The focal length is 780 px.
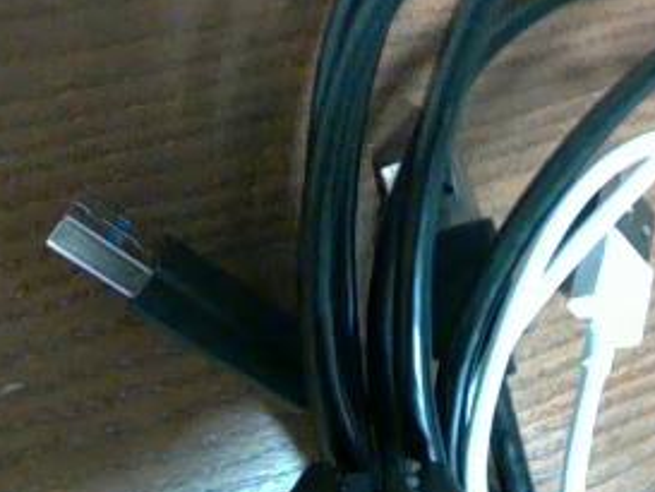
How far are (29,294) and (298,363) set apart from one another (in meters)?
0.037

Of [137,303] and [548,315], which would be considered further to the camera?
[548,315]

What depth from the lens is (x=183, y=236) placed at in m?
0.112

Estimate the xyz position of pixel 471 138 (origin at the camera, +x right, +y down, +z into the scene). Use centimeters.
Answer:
(2.3, -1.7, 12.4)

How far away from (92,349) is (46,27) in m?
0.044

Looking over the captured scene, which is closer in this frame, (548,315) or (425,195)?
(425,195)

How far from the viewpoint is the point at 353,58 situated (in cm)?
10.5

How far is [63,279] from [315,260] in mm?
34

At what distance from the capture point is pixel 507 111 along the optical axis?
0.126m

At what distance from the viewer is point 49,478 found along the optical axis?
108mm

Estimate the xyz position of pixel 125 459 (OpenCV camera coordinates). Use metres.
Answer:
(-0.028, 0.030, 0.111)

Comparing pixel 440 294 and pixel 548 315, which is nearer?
pixel 440 294

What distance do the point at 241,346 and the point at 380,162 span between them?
3.4 centimetres

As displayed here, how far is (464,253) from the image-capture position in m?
0.106

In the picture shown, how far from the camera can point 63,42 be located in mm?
106

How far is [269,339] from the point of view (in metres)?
0.111

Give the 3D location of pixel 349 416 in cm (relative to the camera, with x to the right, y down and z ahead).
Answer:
(0.3, 2.2, 10.2)

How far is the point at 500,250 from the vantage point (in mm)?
100

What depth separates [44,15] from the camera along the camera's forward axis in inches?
4.15

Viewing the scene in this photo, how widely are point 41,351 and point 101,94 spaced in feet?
0.116
